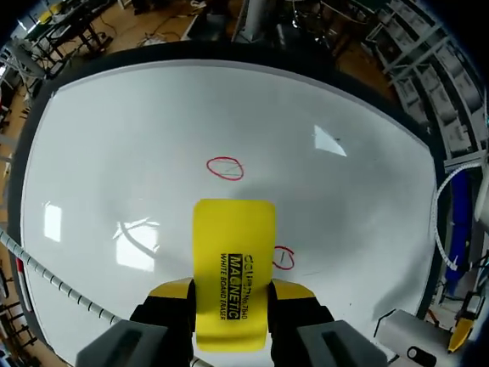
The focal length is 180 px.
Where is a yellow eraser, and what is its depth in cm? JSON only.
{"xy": [233, 229], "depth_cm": 9.5}
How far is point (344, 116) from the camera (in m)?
0.19
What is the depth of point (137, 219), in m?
0.17
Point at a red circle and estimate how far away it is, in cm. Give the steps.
Position in the image: (222, 157)
Edges: (207, 168), (243, 168)
Apparent size = 243 - 207 = 36 px
Real size ~ 3.6 cm
Depth = focal length * real size / apparent size = 180 * 3.6 / 36 = 18.0 cm
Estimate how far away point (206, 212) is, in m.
0.10
